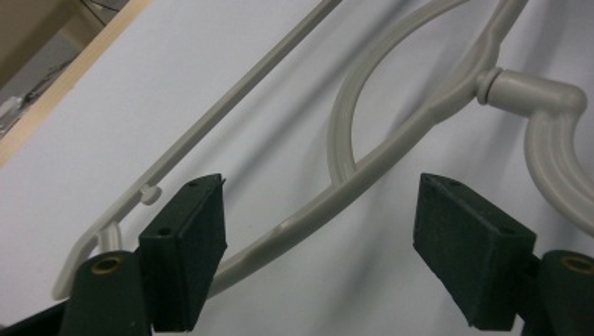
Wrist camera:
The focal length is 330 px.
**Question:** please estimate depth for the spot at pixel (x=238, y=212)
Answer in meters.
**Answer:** 0.184 m.

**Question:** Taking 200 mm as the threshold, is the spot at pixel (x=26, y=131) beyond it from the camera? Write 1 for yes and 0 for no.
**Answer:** 1

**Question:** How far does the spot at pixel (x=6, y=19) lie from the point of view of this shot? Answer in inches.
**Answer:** 45.8 in.

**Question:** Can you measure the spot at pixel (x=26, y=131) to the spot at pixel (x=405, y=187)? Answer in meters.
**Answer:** 0.388 m.

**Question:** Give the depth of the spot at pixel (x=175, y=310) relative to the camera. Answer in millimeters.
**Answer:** 73 mm.

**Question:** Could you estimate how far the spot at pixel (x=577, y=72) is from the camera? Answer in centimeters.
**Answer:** 15.7 cm.

